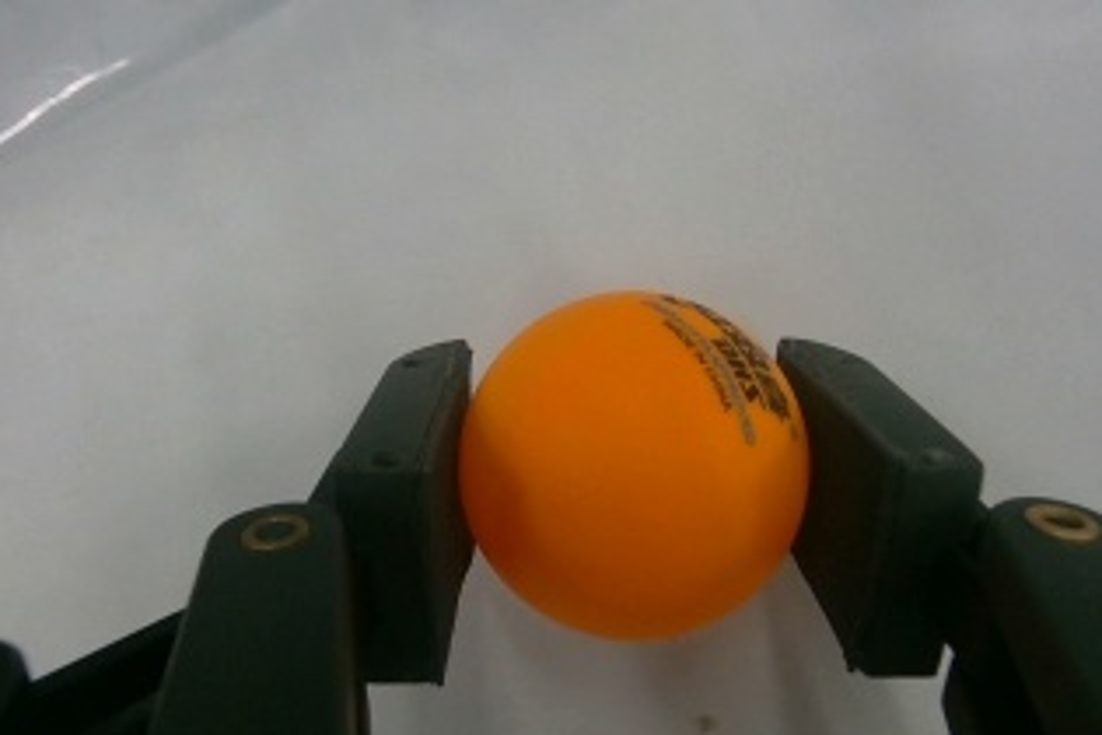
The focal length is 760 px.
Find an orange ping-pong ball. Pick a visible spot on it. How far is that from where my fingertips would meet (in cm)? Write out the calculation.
Where the fingertips would meet: at (629, 464), depth ≈ 11.2 cm
Orange ping-pong ball: at (627, 467), depth ≈ 8.1 cm
Ahead = object depth − fingertip depth = 8.1 − 11.2 = -3.1 cm
Right of the fingertips ≈ -0.3 cm
Down from the fingertips ≈ -0.1 cm
Total distance = √(ahead² + right² + down²) = √((-3.1)² + (-0.3)² + (-0.1)²) = 3.1 cm
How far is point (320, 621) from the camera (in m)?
0.061
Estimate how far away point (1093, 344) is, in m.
0.111
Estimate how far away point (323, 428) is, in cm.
12.1
